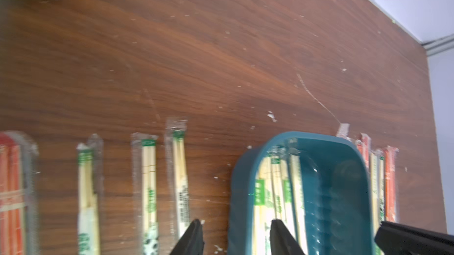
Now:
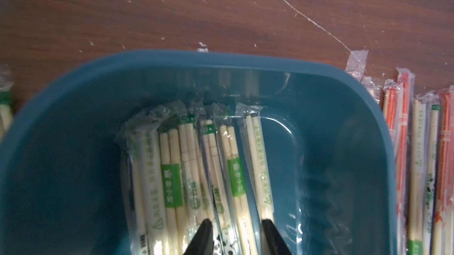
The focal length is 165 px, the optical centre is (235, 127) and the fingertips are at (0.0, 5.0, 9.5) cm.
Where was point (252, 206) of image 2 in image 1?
[293, 210]
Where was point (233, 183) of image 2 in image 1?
[286, 194]
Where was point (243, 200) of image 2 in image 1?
[290, 205]
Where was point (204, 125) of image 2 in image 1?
[274, 158]
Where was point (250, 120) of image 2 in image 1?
[294, 157]
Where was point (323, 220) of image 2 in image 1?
[328, 219]
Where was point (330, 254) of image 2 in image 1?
[333, 239]
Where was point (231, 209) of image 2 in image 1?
[285, 210]
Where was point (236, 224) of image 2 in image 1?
[286, 220]
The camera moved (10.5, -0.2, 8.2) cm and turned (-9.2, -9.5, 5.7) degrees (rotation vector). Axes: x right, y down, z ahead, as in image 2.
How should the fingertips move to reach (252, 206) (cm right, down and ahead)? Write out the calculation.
Match in image 1: (293, 210)
Lens distortion: small
With the camera's turn undone = (293, 210) rotated by (9.2, 9.5, -5.7) degrees = (328, 177)
Disparity in x = 328 - 252 = 76 px
Pixels from centre = 328 - 235 = 93 px
Depth = (focal length * move right - pixels from centre * move ahead) / disparity = (165 * 10.5 - 93 * 8.2) / 76 = (1732.5 - 762.6) / 76 = 969.9 / 76 = 12.8 cm
Right of the camera ≈ 1.3 cm
Down from the camera ≈ 5.7 cm
From the fingertips = (right, down, depth) - fingertips = (1.3, 5.7, 12.8) - (0.0, 5.0, 9.5) = (1.3, 0.7, 3.3) cm
If I closed now, would that point be between the fingertips? no
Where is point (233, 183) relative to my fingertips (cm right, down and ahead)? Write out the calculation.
Match in image 1: (286, 194)
Lens distortion: small
With the camera's turn undone = (286, 194) rotated by (9.2, 9.5, -5.7) degrees = (320, 162)
Disparity in x = 320 - 233 = 87 px
Pixels from centre = 320 - 235 = 85 px
Depth = (focal length * move right - pixels from centre * move ahead) / disparity = (165 * 10.5 - 85 * 8.2) / 87 = (1732.5 - 697) / 87 = 1035.5 / 87 = 11.9 cm
Right of the camera ≈ -0.1 cm
Down from the camera ≈ 3.7 cm
From the fingertips = (right, down, depth) - fingertips = (-0.1, 3.7, 11.9) - (0.0, 5.0, 9.5) = (-0.1, -1.3, 2.4) cm
If I closed now, would that point be between the fingertips? no
